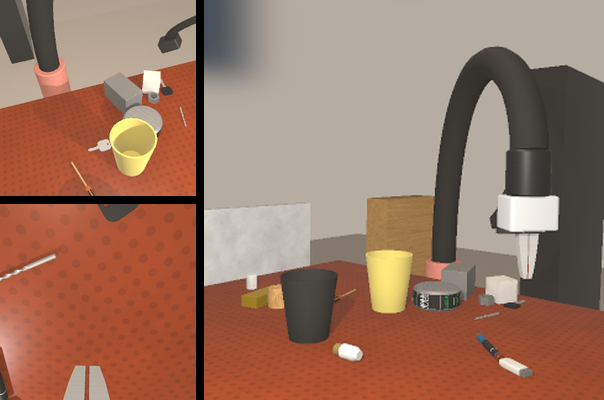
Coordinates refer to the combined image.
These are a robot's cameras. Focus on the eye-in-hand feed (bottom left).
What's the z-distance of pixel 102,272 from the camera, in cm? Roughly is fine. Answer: Approx. 16 cm
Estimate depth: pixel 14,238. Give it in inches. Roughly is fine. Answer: Approx. 5 in
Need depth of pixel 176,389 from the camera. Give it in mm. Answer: Approx. 247 mm
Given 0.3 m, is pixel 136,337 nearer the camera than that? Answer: Yes
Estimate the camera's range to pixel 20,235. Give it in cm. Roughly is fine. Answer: Approx. 14 cm
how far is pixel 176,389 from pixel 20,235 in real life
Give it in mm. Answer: Approx. 251 mm
